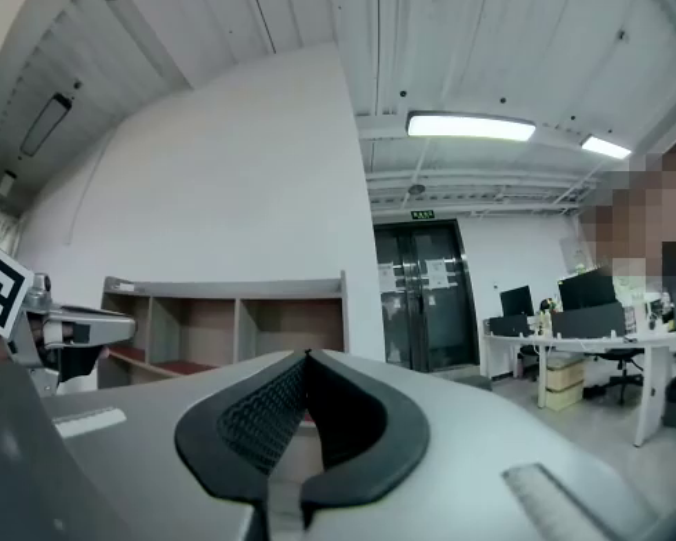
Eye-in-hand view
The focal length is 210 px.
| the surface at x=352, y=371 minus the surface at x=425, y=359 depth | -9.9 ft. |
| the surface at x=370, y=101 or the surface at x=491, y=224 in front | The surface at x=370, y=101. |
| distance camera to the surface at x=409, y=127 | 4.3 ft. |
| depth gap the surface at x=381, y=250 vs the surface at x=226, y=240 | 9.5 ft. |
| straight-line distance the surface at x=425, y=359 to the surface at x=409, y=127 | 10.2 ft. |
